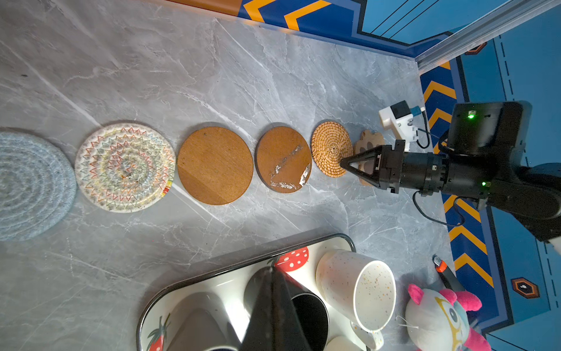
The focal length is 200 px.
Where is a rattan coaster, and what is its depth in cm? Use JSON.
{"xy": [332, 146], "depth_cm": 39.6}
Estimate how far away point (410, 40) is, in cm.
53.2
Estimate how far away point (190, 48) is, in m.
0.304
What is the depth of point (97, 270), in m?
0.230
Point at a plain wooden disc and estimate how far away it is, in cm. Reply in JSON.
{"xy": [215, 161], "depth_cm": 28.9}
